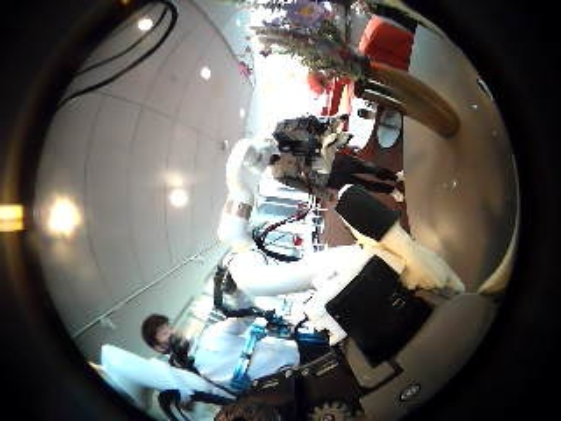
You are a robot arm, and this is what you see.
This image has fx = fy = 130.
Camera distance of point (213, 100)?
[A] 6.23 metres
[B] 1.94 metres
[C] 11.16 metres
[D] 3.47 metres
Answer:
B
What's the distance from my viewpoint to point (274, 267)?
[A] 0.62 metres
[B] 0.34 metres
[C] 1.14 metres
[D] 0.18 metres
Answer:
B
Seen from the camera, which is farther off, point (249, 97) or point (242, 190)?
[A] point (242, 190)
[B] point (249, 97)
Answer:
B
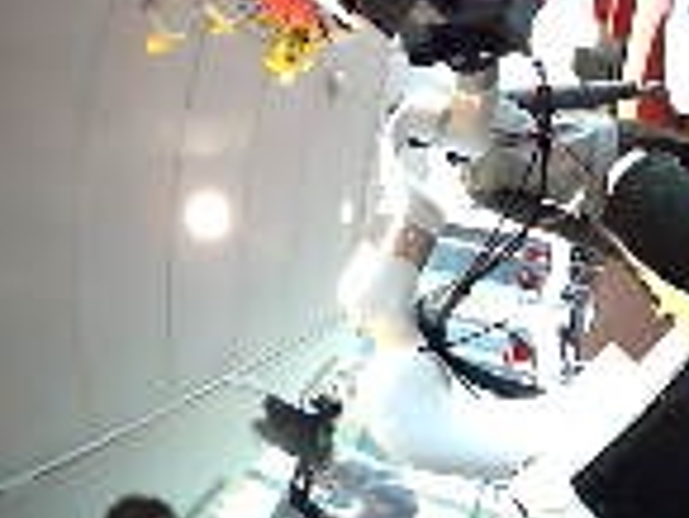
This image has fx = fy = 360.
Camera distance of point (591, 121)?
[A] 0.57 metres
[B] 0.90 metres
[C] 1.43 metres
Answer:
B
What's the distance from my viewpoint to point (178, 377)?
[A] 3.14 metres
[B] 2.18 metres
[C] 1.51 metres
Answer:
B
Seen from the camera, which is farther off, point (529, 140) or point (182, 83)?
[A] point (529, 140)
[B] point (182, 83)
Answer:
B
